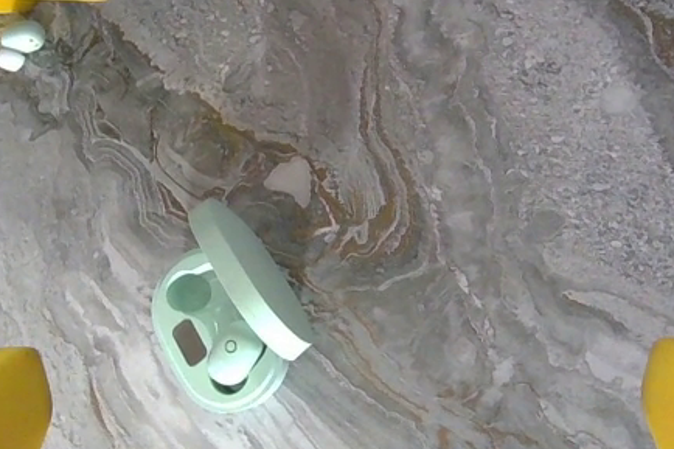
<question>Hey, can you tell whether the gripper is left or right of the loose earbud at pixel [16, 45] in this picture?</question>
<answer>right</answer>
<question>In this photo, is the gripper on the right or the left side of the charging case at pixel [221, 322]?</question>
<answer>right</answer>
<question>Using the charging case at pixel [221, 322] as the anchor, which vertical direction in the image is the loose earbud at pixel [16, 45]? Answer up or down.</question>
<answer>up</answer>
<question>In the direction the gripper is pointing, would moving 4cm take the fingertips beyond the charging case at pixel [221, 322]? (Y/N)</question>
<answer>N</answer>
